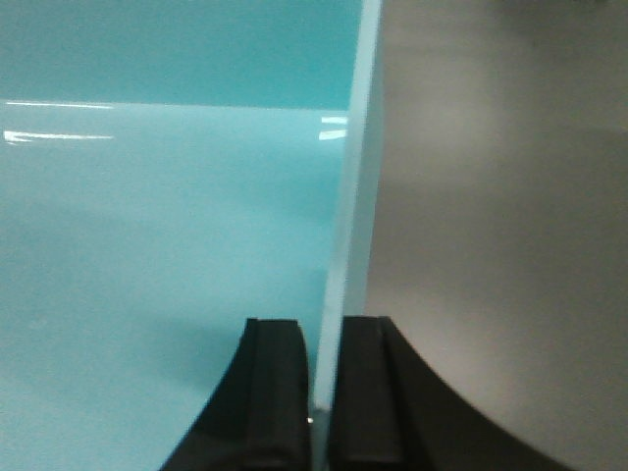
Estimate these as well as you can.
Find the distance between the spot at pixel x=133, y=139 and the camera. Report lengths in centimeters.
approx. 22.8 centimeters
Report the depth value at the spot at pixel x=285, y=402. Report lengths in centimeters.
approx. 8.2 centimeters
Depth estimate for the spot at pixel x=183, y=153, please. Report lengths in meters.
approx. 0.225 meters
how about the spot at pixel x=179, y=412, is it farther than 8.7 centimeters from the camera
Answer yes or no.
yes
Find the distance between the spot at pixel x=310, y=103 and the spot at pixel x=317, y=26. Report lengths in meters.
approx. 0.045 meters
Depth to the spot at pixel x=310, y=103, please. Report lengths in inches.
approx. 8.7 inches
